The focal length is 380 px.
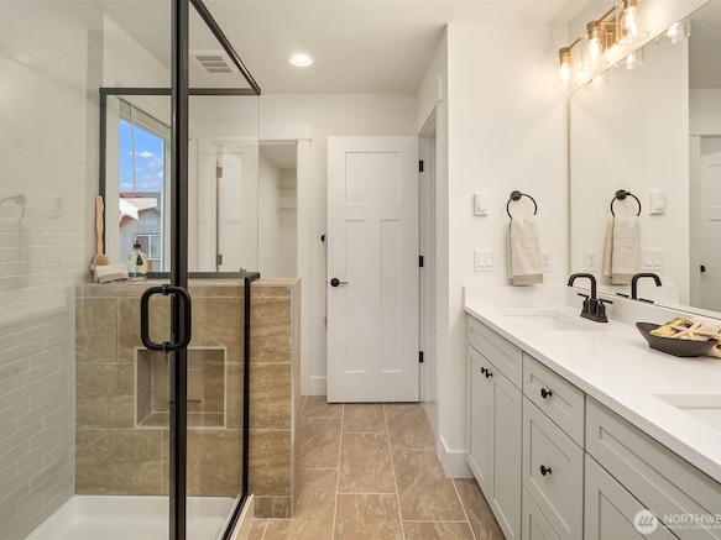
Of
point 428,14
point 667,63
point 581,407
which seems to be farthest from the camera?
point 428,14

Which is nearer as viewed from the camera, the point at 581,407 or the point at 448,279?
the point at 581,407

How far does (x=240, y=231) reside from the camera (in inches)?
69.6

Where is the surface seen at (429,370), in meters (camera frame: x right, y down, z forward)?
(0.55, 0.80, 3.04)

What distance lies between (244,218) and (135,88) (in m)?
0.72

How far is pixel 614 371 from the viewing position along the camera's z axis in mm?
1077

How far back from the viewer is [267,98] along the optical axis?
3.15 meters

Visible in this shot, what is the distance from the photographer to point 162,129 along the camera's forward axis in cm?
117

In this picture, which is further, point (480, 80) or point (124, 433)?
point (480, 80)

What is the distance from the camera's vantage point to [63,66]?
3.82 feet

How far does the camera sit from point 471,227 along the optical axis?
215 centimetres

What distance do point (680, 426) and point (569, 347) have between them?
601 millimetres

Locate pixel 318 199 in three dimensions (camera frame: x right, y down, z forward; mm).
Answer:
(-353, -590, 3169)

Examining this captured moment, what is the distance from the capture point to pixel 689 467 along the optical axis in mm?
694

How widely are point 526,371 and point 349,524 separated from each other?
1.09m

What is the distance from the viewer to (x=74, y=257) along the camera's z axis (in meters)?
1.18

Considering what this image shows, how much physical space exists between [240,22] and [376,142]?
125 cm

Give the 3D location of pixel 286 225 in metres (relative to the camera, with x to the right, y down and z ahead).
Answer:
(-0.97, -0.58, 4.92)

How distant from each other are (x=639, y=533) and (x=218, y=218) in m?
1.55

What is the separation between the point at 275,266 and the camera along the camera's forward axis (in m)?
4.78

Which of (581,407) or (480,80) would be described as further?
(480,80)

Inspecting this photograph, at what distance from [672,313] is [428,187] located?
1.88 metres

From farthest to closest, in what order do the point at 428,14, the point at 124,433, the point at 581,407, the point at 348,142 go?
the point at 348,142 > the point at 428,14 > the point at 124,433 > the point at 581,407
